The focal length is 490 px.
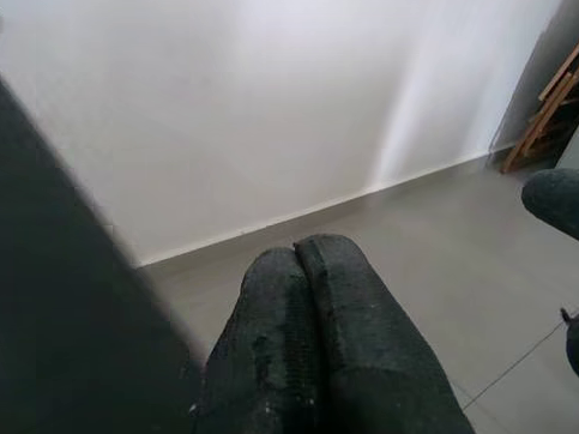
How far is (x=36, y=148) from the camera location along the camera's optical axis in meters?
0.276

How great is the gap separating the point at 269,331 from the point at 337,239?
0.104ft

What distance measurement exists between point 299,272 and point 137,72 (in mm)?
788

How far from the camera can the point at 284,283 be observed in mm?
78

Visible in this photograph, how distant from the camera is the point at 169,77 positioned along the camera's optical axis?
827 millimetres

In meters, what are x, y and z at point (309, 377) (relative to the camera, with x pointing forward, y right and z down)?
(0.062, 0.003, 0.020)

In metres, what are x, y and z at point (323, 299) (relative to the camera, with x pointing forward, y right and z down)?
(0.073, 0.005, 0.012)

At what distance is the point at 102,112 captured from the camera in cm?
78.5

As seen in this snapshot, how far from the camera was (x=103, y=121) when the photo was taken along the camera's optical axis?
0.797 meters

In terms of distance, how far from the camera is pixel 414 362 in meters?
0.064

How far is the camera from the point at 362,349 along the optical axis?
0.208 ft

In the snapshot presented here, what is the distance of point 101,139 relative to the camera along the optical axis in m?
0.812

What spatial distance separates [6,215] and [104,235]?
4.5cm

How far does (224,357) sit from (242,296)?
1.4cm

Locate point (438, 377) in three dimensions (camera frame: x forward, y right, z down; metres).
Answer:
(0.065, 0.020, 0.021)

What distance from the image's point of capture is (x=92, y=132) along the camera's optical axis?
794 mm
